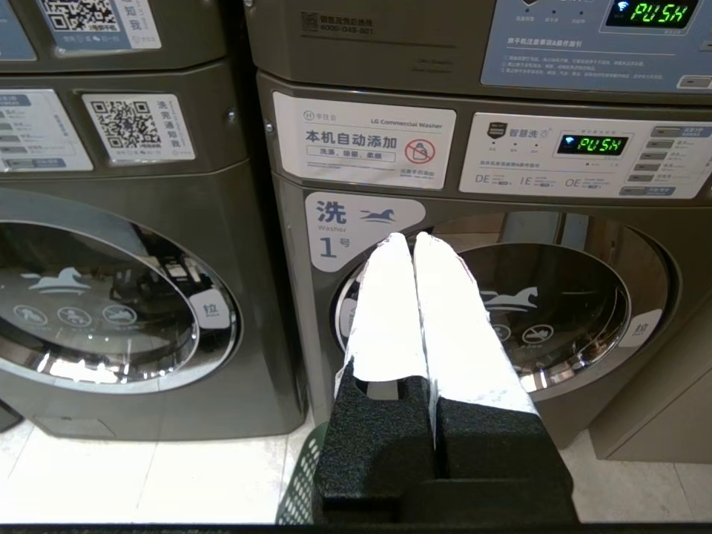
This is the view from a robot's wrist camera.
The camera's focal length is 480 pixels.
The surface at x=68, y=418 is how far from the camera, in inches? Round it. Around 44 in.
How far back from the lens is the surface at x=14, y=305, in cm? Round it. Maybe 81 cm.
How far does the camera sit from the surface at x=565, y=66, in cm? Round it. Estimated at 43 cm.
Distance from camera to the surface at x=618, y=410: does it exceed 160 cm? No
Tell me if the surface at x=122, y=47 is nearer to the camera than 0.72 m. Yes
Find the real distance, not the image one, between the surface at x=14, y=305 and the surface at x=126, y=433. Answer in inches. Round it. About 20 in, straight-line.
